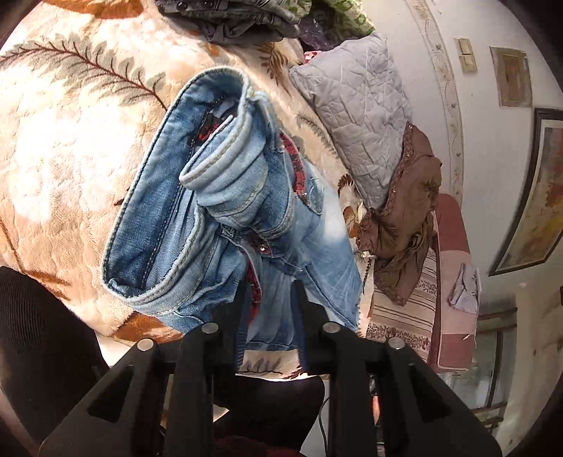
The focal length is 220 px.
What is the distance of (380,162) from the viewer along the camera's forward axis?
561mm

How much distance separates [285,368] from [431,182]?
743 millimetres

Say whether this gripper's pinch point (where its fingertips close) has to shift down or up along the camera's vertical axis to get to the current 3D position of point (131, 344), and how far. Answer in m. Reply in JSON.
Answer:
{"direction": "down", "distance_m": 0.072}

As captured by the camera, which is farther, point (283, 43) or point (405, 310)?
point (405, 310)

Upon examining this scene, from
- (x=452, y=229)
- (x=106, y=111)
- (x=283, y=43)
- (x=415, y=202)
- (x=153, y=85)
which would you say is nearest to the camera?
(x=106, y=111)

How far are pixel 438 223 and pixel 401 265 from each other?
53.2cm

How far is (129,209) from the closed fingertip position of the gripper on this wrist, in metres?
0.113

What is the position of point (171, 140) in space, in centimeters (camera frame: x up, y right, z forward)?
(7.7, -8.4, 16.1)

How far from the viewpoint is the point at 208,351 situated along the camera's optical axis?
0.067 meters

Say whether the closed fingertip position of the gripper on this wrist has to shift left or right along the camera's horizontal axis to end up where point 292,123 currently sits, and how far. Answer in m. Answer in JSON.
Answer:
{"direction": "right", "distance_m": 0.045}

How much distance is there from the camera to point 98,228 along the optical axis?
11.9 cm

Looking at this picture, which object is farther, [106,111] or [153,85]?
[153,85]

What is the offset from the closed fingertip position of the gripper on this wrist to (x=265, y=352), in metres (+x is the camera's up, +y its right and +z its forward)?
(-0.134, -0.006, 0.135)

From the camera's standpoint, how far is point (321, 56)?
1.349 feet

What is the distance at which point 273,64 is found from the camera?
35.4 cm

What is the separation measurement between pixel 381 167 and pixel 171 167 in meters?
0.598

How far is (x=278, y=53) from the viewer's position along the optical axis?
1.178ft

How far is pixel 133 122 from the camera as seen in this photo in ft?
0.448

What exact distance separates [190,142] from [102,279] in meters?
0.138

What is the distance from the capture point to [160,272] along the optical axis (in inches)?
6.13

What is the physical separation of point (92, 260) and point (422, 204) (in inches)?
33.45

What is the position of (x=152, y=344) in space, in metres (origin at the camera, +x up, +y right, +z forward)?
(-0.042, -0.044, 0.064)

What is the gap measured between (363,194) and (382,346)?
27.08 inches

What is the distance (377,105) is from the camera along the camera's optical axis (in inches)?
19.03

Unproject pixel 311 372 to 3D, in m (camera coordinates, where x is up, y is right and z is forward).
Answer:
(-0.051, 0.015, 0.065)

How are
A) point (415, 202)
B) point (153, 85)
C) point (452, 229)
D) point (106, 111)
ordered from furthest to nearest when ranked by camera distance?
point (452, 229) → point (415, 202) → point (153, 85) → point (106, 111)

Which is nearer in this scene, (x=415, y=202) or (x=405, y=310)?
(x=415, y=202)
